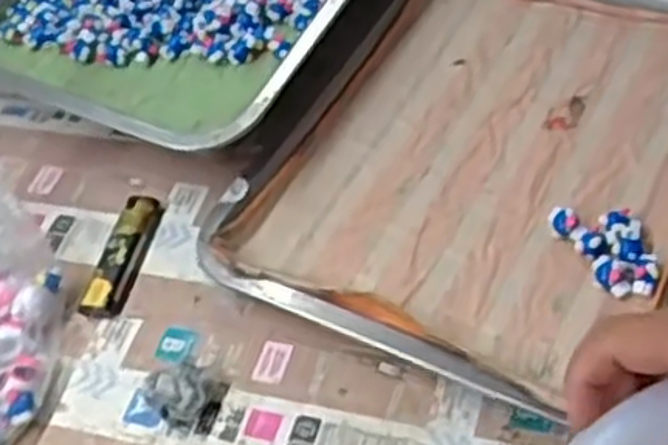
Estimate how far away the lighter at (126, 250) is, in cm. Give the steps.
Edges: (150, 196), (95, 318)
Real size ≈ 7.7 cm
Size in the image = sqrt((150 - 95)^2 + (318 - 196)^2) = 134 px
Focal length ≈ 970 px
Depth = focal length * real size / size in the image = 970 * 7.7 / 134 = 55.7 cm
